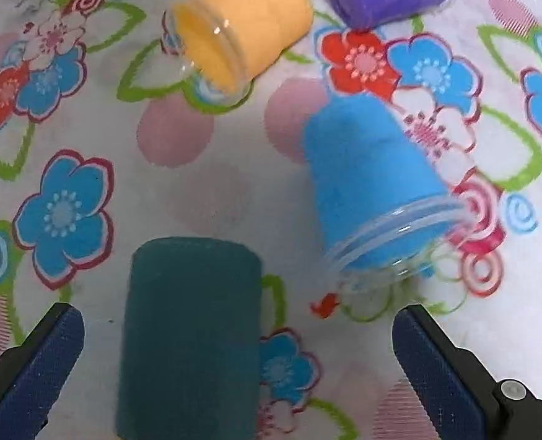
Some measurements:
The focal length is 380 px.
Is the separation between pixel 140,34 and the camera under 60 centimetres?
Yes.
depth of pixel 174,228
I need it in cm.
Roughly 21.9 centimetres.
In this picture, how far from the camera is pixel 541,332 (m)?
Roughly 0.184 metres.
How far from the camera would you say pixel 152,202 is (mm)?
Roughly 225 millimetres.
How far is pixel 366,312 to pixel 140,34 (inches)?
Roughly 10.3 inches.
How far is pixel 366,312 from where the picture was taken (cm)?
Roughly 19.8 centimetres.
